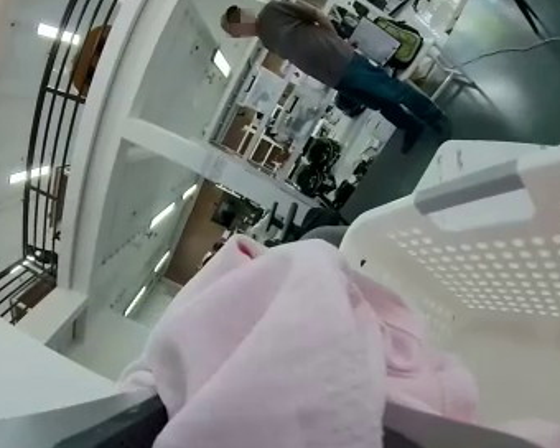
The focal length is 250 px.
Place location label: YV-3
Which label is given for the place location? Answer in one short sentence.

The place location label is YV-3.

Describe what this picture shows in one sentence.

A wrist-camera view shows a gripper holding a soft pink cloth item beside a white perforated basket, with a person standing in a cluttered workspace in the background.

I need to know which of point 399,89 and the pink garment near 267,424 is farther from the camera.

Point 399,89 is more distant.

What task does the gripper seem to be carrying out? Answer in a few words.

Handling laundry

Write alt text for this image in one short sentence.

A gripper holds pink fabric next to a white plastic basket in a large indoor workspace.

